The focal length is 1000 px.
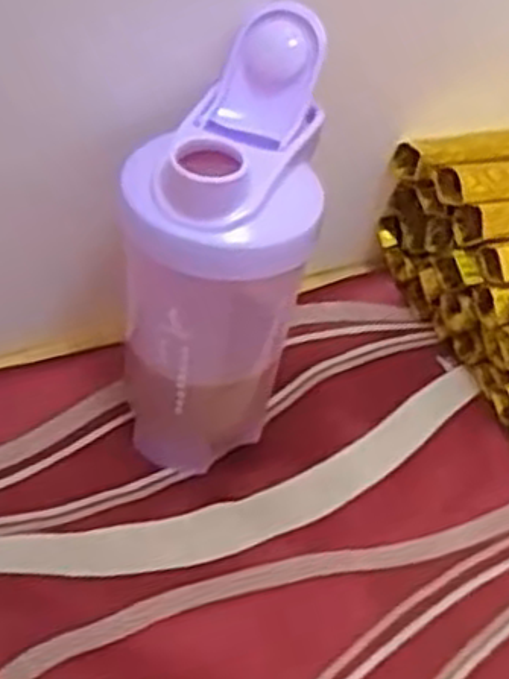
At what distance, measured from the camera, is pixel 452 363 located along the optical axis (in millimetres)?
577

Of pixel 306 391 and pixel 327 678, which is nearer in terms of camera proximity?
pixel 327 678

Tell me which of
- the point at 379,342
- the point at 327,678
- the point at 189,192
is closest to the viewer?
the point at 189,192

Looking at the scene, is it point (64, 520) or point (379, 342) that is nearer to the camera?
point (64, 520)

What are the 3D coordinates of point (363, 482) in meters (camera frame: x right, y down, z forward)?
(0.054, 0.070, 0.507)

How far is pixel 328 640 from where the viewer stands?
17.45 inches

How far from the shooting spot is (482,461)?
0.528 metres

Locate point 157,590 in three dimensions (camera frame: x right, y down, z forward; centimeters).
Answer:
(-4.3, 10.8, 44.9)

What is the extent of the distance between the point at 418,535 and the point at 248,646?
0.103 meters

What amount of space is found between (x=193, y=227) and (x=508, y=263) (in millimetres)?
211

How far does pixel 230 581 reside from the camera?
0.457m

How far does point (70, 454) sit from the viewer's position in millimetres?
494

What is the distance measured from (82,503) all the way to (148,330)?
0.093 meters

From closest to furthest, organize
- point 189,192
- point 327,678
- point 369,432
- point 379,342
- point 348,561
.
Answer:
point 189,192 → point 327,678 → point 348,561 → point 369,432 → point 379,342

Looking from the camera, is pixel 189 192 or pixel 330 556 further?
pixel 330 556

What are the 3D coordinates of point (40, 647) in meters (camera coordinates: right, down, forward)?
(-0.087, 0.124, 0.416)

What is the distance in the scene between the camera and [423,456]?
0.525 meters

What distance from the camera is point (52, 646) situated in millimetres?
419

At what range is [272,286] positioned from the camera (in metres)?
0.415

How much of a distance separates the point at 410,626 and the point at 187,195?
0.213 meters

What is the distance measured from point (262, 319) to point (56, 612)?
149mm

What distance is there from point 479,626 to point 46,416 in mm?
225

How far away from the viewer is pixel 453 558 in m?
0.483
